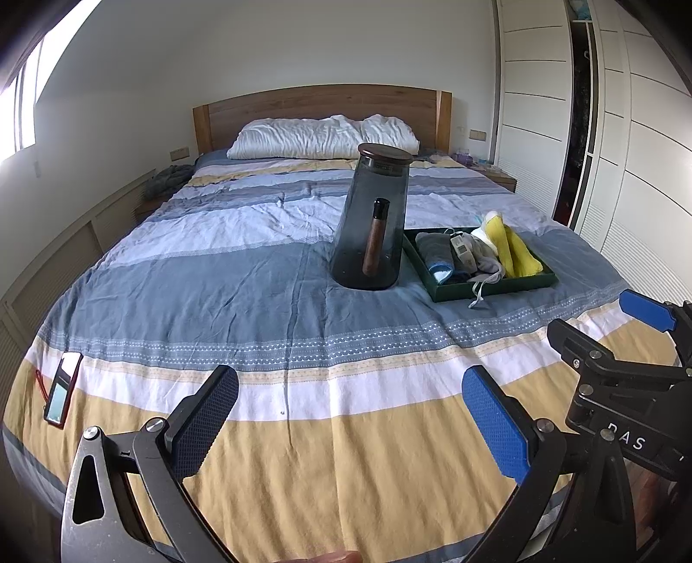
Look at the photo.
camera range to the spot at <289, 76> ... 134.9 centimetres
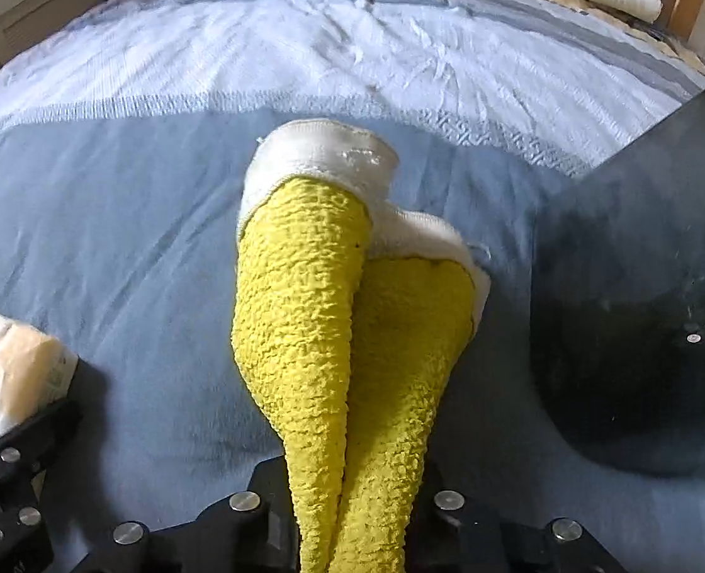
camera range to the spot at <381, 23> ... 33.8 centimetres
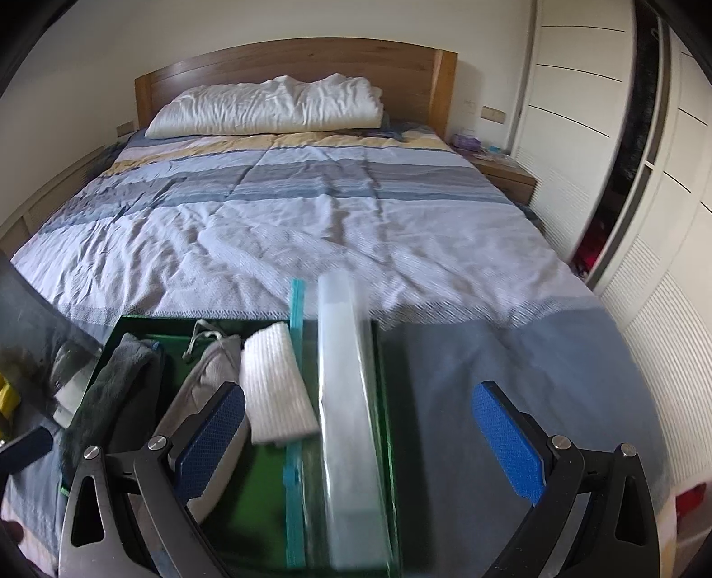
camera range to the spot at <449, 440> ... 20.5 centimetres
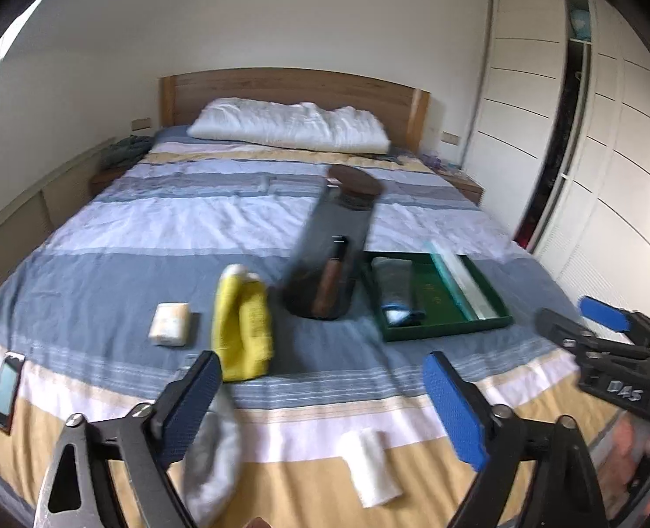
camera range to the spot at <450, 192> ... 116.1 centimetres
